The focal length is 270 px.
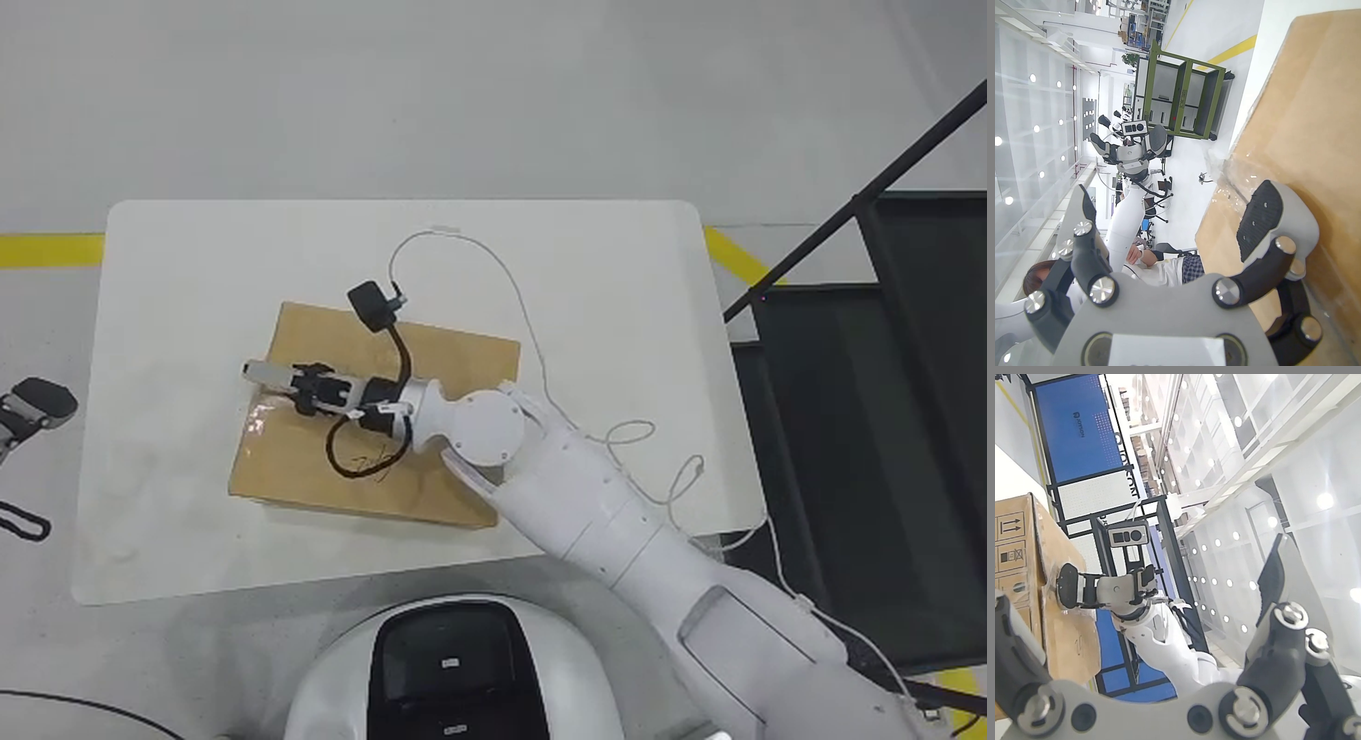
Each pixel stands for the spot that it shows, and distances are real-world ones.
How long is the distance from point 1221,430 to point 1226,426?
0.387ft

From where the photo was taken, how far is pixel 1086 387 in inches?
131.25

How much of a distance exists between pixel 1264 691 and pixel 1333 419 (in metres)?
5.61

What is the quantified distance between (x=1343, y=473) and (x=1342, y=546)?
119.2 centimetres

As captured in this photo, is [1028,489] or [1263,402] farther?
[1263,402]

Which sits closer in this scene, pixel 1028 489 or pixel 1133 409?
pixel 1028 489

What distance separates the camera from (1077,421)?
330.5 cm

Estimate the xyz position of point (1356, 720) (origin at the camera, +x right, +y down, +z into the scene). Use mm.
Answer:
(48, 44, 82)

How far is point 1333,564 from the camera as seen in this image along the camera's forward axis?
4927 millimetres

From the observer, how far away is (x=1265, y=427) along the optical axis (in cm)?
477.1

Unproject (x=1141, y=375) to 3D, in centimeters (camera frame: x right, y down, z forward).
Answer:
(-65.7, -337.4, 468.3)

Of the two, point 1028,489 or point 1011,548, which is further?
point 1028,489

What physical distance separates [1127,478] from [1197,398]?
2.82 m

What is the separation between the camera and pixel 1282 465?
17.286 ft

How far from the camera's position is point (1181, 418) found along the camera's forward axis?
17.962 ft

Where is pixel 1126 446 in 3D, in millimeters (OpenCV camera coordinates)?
(-681, -1472, 3474)

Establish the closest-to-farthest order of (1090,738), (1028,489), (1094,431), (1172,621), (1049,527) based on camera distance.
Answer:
(1090,738) < (1049,527) < (1172,621) < (1028,489) < (1094,431)

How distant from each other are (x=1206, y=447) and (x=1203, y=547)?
2.31 m

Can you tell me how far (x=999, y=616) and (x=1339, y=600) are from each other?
567.9cm

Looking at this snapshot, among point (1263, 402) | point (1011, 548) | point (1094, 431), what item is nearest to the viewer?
point (1011, 548)

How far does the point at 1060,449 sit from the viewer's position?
3.26 m

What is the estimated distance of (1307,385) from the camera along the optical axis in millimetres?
4261

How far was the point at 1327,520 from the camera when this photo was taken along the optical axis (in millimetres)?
4848
